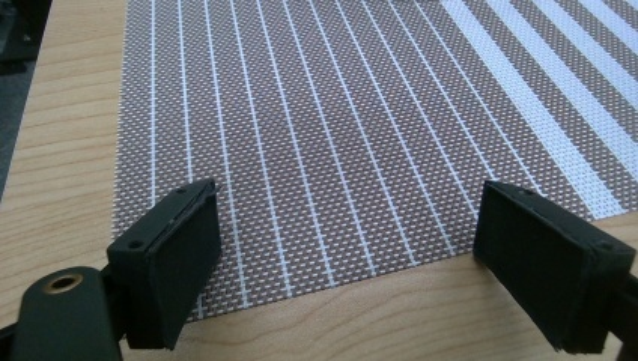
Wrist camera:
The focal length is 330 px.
> Now find how far the spot at <54, 170> is from the spot at <376, 181>. Measure in mm. Answer in JSON.
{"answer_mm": 115}
> Which of the spot at <68, 160> and the spot at <51, 66> is the camera farther from? Answer in JSON.
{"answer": "spot at <51, 66>"}
> What is the distance between the camera and the spot at <54, 170>? Measure in mm. Answer in JSON.
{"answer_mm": 116}
> How far away from the viewer does the spot at <602, 26> sit? Measure in mm. Answer in JSON.
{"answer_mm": 153}
> Pick the farther one: the spot at <23, 289> or the spot at <546, 33>. Answer in JSON.
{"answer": "spot at <546, 33>"}
> What distance separates the spot at <546, 33> from the spot at <51, 66>? Measure in mm. Answer in JSON.
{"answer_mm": 223}
> Please report the distance between the lens and the spot at <376, 181>. Measure in mm. Answer in JSON.
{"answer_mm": 114}
